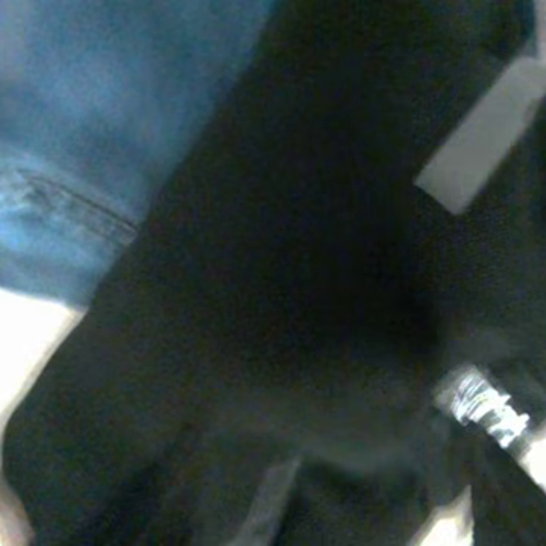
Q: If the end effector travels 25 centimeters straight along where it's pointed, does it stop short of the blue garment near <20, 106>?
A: No.
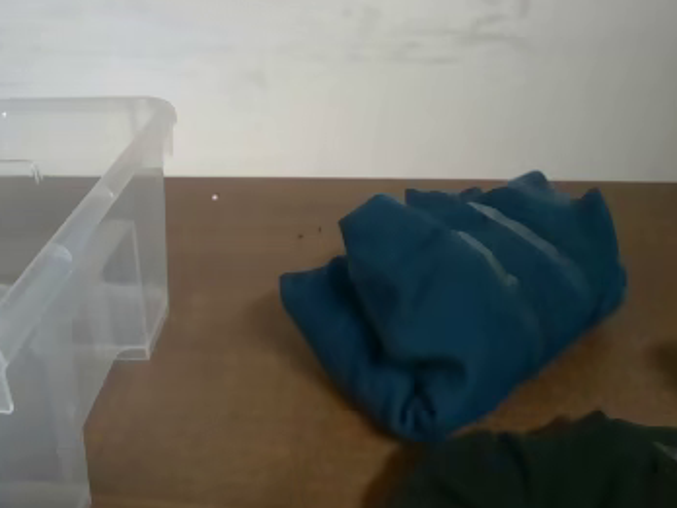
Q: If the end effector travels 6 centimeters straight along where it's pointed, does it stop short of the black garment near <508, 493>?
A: Yes.
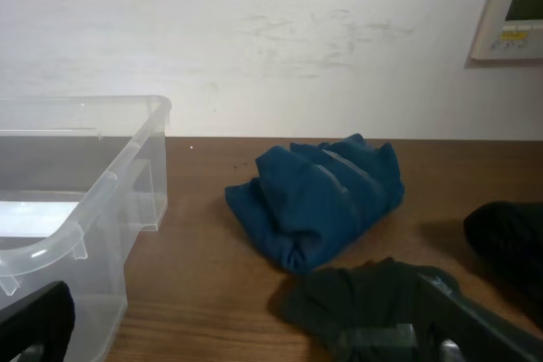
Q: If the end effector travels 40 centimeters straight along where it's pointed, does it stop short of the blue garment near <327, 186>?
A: No.
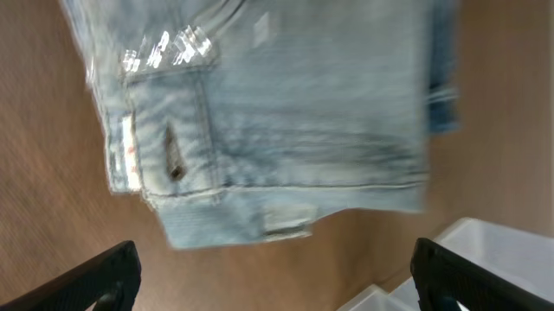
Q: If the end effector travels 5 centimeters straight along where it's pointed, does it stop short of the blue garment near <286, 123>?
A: Yes.
